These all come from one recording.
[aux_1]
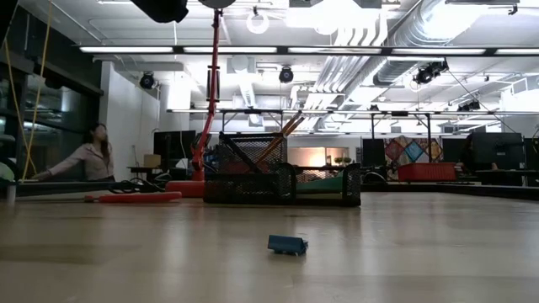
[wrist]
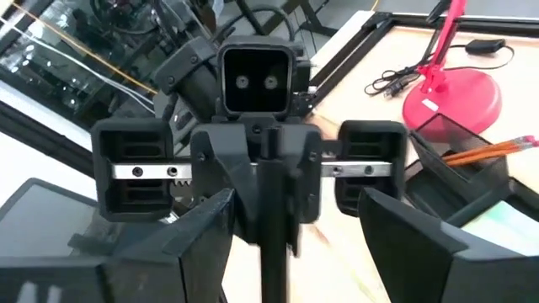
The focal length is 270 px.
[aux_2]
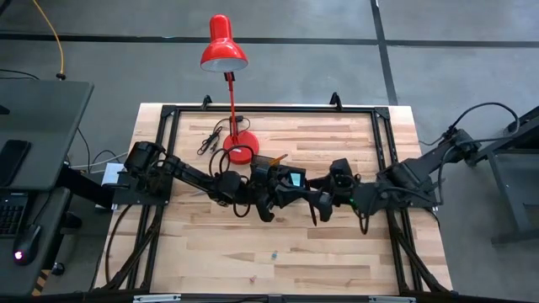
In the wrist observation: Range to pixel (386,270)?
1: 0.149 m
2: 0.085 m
2
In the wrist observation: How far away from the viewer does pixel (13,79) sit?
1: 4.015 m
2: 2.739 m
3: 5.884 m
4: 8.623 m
2
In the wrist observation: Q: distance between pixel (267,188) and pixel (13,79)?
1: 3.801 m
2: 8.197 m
1
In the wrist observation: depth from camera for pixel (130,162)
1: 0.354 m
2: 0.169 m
2
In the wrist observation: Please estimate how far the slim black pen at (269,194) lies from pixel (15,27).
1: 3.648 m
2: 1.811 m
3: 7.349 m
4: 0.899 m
1
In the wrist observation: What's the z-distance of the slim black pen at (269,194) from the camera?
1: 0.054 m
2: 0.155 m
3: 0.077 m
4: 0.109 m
4
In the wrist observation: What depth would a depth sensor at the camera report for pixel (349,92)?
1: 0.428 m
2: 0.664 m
2
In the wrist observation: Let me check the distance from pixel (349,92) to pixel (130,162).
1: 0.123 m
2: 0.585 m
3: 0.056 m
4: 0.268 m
2
